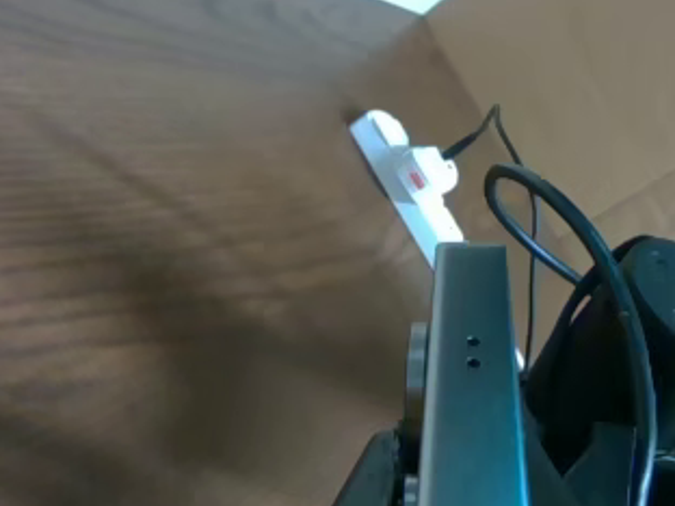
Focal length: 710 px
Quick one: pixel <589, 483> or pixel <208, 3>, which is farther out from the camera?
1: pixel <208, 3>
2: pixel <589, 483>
1
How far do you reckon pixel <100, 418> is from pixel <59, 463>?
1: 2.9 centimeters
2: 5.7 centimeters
1
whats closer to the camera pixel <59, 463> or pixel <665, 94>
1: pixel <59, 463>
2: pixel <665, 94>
1
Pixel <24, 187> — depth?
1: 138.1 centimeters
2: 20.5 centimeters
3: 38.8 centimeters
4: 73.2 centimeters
3
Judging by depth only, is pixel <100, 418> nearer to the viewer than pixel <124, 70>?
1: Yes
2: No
1
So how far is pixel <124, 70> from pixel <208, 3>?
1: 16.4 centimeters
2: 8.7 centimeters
1
